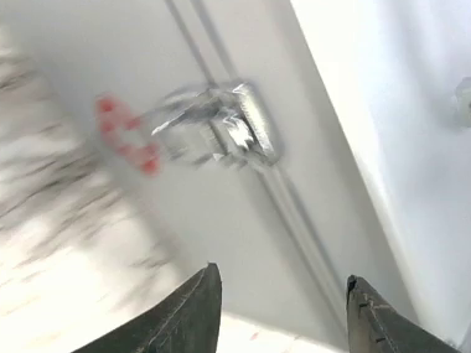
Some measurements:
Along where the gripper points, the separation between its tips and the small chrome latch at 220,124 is 4 cm.
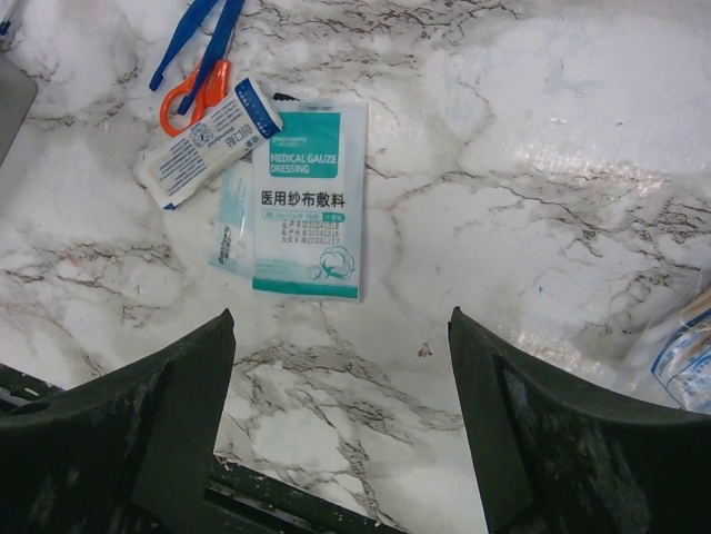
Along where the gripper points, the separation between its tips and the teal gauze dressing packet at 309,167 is 10 cm.
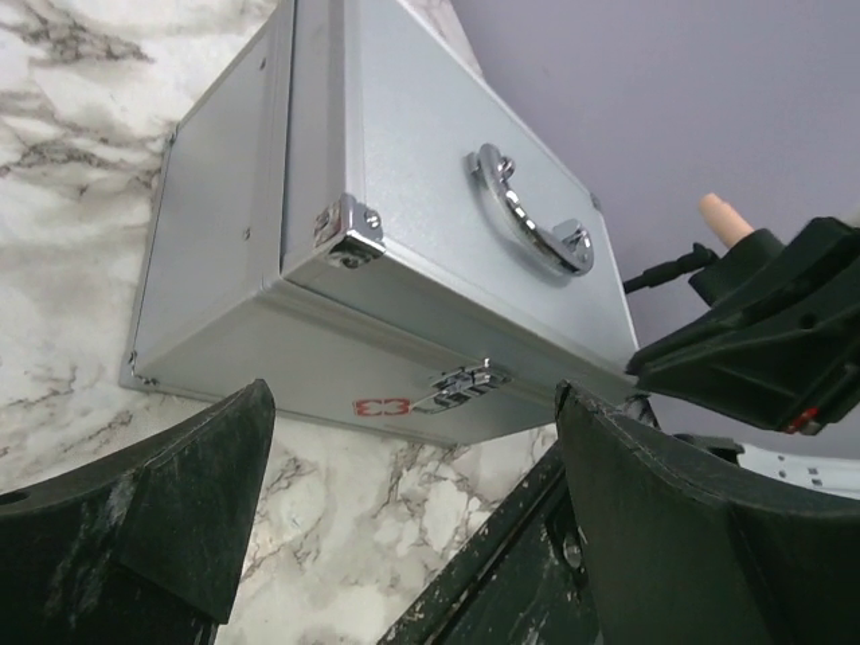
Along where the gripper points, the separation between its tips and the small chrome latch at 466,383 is 6 cm.
